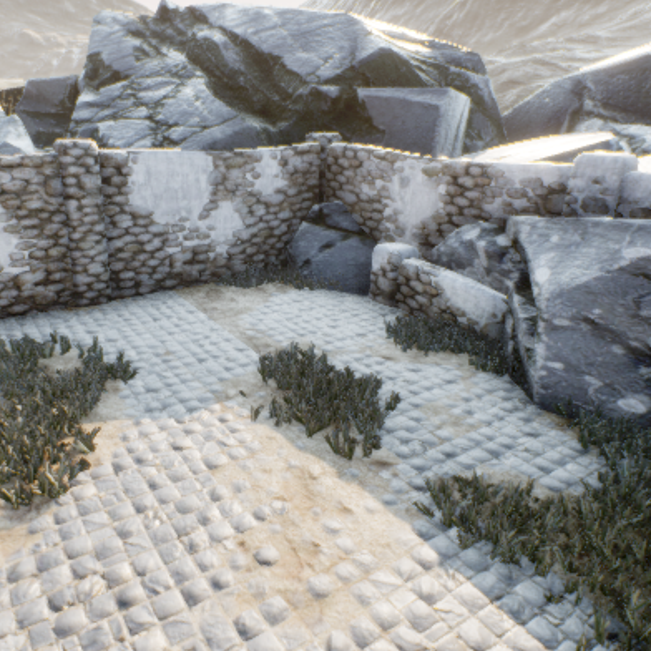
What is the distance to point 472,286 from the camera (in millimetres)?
9823

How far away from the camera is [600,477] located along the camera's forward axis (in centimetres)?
651

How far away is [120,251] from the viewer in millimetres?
10448

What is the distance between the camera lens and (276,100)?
15.6 m

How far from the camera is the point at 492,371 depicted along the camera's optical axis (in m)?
8.90

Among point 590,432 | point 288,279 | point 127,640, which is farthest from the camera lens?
point 288,279

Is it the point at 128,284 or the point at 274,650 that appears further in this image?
the point at 128,284

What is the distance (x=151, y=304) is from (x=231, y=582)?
23.1 ft

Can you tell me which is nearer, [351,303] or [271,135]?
[351,303]

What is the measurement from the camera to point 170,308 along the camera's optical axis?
34.5ft

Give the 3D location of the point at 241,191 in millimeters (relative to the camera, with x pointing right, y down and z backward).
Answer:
(-1941, -3046, -11774)

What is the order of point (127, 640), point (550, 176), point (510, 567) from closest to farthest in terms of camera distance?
point (127, 640)
point (510, 567)
point (550, 176)

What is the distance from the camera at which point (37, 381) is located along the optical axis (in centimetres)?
709

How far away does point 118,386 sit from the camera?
24.8ft

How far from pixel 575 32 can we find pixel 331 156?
63.1 m

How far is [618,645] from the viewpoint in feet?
15.3

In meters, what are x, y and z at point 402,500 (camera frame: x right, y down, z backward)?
(0.78, 1.85, -5.92)

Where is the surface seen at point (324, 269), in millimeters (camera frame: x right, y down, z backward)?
(-82, -1300, -12290)

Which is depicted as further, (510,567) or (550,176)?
(550,176)

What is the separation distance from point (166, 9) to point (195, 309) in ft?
46.5

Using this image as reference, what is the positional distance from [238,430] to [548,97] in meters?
16.9

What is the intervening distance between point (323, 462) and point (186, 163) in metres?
7.23

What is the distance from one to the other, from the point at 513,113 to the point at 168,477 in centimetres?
1823
